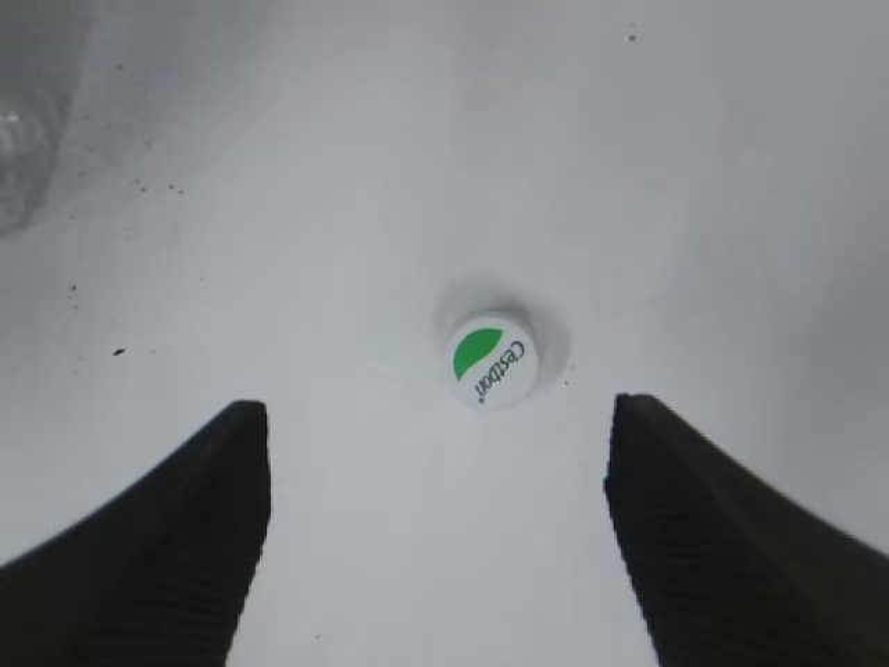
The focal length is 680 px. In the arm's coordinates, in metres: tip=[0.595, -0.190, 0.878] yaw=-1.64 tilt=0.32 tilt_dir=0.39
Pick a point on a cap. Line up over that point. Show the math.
Cap: pixel (491, 363)
Spot straight below the gripper: (476, 351)
Error right in the image ≈ 0.005 m
Error up in the image ≈ -0.004 m
Image right, in the arm's axes = (cos(yaw), sin(yaw)) = (cos(-1.64), sin(-1.64)) = (-0.069, -0.998)
Image up, in the arm's axes = (-sin(yaw), cos(yaw)) = (0.998, -0.069)
Move = error right × image right + error up × image up = 0.005 × (-0.069, -0.998) + (-0.004) × (0.998, -0.069) = (-0.004, -0.005) m
New position = tip + move = (0.595, -0.190) + (-0.004, -0.005) = (0.591, -0.195) m
Distance to move = √((-0.004)² + (-0.005)²) = 0.006 m
Lined up before the move (within 0.02 m)? 0.006 < 0.02, so yes
